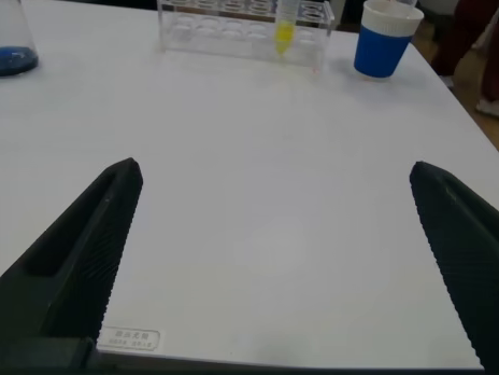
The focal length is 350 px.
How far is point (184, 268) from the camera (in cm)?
25.0
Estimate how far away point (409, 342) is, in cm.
22.5
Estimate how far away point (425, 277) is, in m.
0.264
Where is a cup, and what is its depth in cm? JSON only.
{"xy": [387, 28], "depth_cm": 43.9}
